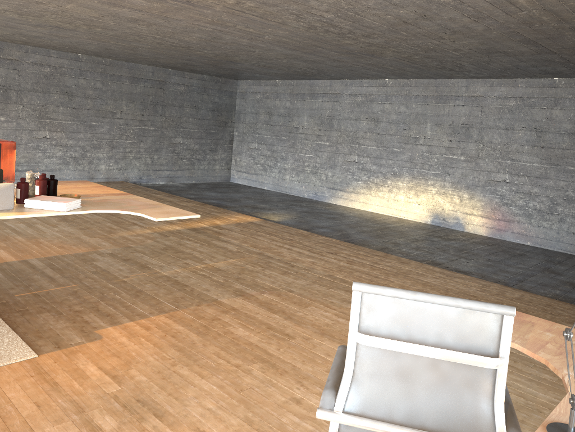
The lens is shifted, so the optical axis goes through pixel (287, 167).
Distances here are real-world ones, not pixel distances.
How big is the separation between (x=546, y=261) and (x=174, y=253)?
495 cm

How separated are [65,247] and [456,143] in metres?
6.39

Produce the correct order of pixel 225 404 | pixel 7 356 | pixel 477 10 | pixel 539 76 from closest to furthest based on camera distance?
pixel 225 404
pixel 7 356
pixel 477 10
pixel 539 76

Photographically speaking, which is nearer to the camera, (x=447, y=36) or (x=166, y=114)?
(x=447, y=36)

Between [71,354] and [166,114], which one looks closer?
[71,354]

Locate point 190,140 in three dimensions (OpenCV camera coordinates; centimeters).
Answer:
(-231, -65, 1177)

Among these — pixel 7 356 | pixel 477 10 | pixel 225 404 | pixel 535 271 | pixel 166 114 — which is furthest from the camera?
pixel 166 114

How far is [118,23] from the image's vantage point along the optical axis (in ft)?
19.6

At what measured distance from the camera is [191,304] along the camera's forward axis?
388cm

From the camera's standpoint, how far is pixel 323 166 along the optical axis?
1068cm

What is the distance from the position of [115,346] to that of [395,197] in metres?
7.11

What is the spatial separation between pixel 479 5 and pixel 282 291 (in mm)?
2869

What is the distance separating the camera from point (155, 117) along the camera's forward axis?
11.0 metres

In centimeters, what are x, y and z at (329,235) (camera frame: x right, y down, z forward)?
(61, 99, 723)

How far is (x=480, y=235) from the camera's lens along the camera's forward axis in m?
8.22

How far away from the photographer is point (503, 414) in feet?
4.43

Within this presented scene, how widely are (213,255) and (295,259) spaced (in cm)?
90

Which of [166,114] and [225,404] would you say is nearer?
[225,404]

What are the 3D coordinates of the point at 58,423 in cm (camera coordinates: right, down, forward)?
(-105, 118, 228)

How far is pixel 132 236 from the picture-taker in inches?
232

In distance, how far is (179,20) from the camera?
550cm

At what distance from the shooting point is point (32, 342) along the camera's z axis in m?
3.04

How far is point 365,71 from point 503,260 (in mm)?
3843
